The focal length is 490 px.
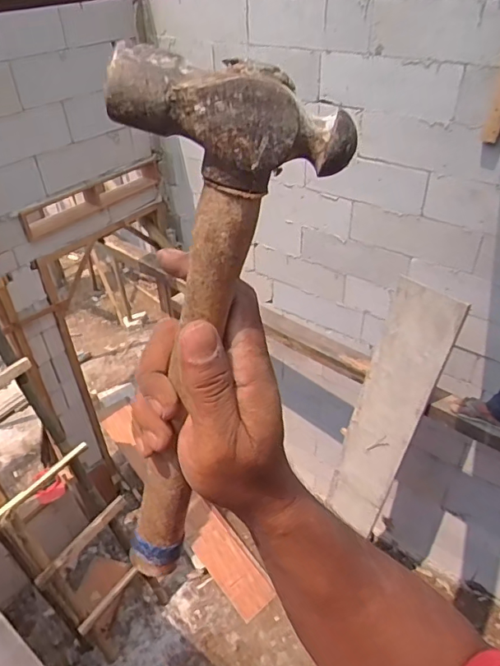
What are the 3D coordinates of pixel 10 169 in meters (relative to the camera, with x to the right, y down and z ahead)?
(-1.172, -0.798, 2.395)

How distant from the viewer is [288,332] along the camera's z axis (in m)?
2.70

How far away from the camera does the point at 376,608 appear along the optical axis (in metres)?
0.33

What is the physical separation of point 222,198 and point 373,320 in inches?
106.09

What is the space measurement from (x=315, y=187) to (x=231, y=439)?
98.49 inches

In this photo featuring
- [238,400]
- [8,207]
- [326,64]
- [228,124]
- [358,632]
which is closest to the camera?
[228,124]

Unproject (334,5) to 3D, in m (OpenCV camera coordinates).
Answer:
(0.344, -1.336, 1.997)

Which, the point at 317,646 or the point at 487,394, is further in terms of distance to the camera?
the point at 487,394

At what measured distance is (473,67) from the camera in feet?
5.87

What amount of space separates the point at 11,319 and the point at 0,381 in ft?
1.84

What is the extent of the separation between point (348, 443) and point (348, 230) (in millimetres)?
1162

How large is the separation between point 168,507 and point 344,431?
8.322ft

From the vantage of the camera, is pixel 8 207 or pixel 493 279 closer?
pixel 493 279

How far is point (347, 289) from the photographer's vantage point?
280.9 cm

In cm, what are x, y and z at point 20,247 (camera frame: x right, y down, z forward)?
(-121.9, -45.1, 259.7)

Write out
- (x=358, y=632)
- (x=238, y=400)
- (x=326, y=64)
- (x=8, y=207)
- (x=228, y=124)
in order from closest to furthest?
1. (x=228, y=124)
2. (x=238, y=400)
3. (x=358, y=632)
4. (x=326, y=64)
5. (x=8, y=207)

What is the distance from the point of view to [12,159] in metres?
2.38

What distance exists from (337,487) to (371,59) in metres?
2.17

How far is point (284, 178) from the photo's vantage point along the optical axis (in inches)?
102.87

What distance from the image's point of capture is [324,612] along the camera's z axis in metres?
0.33

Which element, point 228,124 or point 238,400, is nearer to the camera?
point 228,124

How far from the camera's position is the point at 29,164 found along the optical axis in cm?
245.6

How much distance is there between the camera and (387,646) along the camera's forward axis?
1.083ft
